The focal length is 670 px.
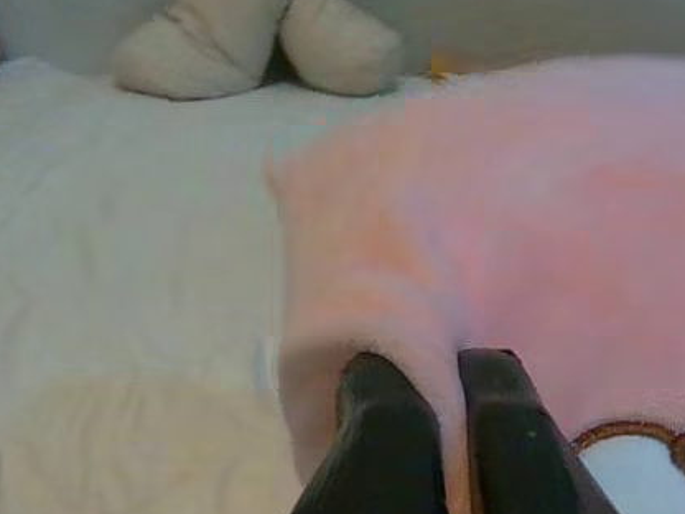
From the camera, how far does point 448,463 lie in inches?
2.84

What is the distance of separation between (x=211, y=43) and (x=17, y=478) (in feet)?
2.855

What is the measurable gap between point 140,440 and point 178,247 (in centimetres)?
26.9

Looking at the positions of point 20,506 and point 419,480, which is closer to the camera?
point 419,480

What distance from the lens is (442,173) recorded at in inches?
5.73

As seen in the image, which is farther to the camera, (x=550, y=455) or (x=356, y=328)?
(x=356, y=328)

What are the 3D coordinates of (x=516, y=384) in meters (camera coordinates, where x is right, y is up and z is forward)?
(0.021, -0.016, 0.080)

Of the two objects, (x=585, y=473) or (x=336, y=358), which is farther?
(x=336, y=358)

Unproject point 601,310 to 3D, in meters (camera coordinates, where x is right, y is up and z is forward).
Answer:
(0.047, -0.010, 0.120)

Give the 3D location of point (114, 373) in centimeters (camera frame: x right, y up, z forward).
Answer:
(-16.6, -8.6, 49.7)

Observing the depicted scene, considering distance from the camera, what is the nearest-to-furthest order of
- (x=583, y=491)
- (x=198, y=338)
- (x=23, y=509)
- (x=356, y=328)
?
(x=583, y=491), (x=356, y=328), (x=23, y=509), (x=198, y=338)

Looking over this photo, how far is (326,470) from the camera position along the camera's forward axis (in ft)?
0.228

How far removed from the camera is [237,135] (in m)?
0.957

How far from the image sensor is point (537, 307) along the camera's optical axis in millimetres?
120

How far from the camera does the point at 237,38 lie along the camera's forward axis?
1145 mm

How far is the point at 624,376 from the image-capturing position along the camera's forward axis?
11.1 cm

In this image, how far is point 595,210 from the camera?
138mm

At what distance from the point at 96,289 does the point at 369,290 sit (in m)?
0.544

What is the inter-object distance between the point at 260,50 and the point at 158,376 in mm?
808

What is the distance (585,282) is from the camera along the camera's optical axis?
0.408 ft

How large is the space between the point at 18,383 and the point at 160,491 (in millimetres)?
156

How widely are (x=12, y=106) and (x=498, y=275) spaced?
3.626 feet

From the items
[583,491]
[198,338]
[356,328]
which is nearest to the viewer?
[583,491]
